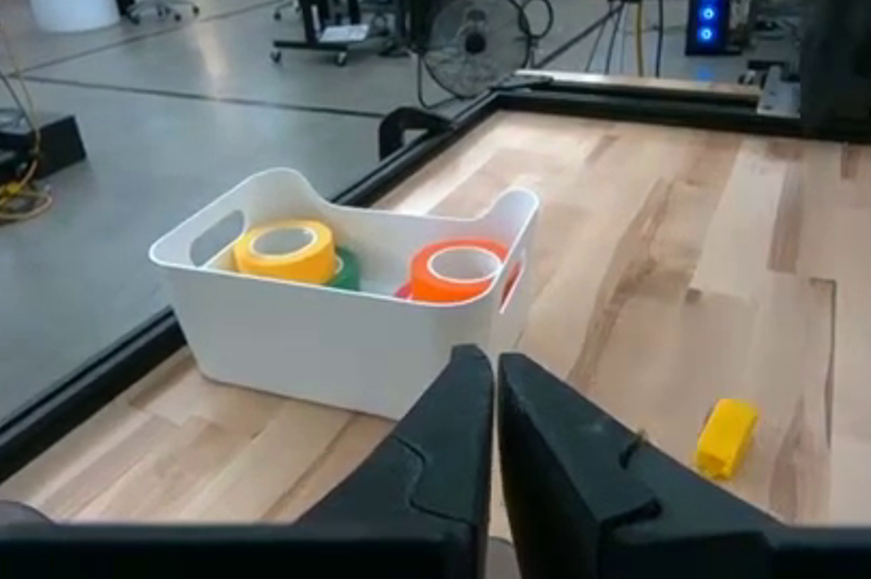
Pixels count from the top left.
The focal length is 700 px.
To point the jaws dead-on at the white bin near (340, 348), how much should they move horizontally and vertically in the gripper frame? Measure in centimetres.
Move the gripper 5.5 cm left and 10.6 cm down.
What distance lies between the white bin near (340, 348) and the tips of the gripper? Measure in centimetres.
I estimate 24.7 cm.
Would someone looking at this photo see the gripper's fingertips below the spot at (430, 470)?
No.
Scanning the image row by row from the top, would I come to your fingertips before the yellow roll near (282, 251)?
No.
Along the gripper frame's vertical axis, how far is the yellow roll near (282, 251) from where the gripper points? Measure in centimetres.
Go 9.2 cm down.
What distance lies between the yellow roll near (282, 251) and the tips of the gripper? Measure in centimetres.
I estimate 35.2 cm.
